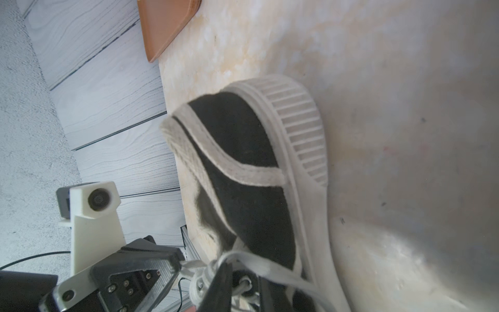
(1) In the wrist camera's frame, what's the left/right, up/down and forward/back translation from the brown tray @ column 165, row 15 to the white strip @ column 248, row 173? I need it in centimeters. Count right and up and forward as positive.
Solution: [12.7, -22.2, -19.3]
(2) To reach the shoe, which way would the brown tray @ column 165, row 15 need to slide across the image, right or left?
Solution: right
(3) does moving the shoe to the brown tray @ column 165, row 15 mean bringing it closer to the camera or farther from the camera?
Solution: farther
